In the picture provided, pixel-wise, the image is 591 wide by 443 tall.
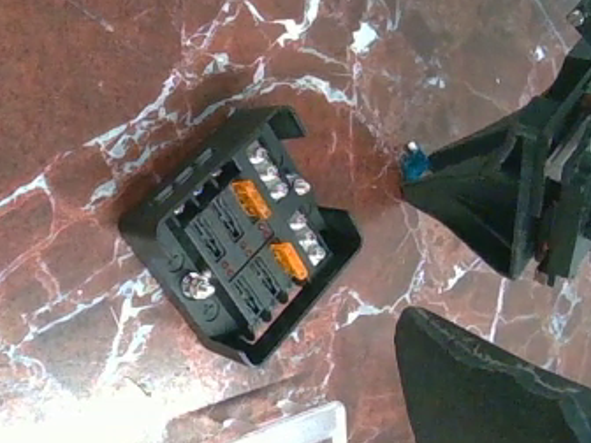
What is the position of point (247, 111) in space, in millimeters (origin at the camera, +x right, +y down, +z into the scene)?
(-22, -49, 311)

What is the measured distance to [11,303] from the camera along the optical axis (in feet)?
0.839

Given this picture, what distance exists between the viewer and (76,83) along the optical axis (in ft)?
0.879

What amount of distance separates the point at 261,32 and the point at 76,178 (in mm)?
118

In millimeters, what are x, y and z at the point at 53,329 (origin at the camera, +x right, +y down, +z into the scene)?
(-98, 44, 268)

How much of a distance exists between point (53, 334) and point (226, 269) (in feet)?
0.253

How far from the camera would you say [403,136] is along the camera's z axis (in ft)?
1.326

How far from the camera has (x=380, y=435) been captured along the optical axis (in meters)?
0.412

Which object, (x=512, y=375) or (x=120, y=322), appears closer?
(x=512, y=375)

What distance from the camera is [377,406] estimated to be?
0.407m

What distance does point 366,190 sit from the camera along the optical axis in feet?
1.267

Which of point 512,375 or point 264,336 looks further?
point 264,336

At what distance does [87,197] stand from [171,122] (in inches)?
2.05

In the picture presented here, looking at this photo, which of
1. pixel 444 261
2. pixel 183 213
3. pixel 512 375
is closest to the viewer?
pixel 512 375

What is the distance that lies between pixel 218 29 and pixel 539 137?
0.144 m

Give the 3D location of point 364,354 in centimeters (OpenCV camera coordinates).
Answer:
(3.8, 7.5, 39.7)

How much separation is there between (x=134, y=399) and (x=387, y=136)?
20.1 centimetres

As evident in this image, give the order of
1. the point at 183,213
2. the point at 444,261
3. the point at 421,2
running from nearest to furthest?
the point at 183,213
the point at 421,2
the point at 444,261

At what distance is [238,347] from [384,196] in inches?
5.25

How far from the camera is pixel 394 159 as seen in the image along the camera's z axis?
0.400 meters

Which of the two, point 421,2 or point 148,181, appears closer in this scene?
point 148,181

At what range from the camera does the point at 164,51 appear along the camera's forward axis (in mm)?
294

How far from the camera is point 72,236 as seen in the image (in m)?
0.271
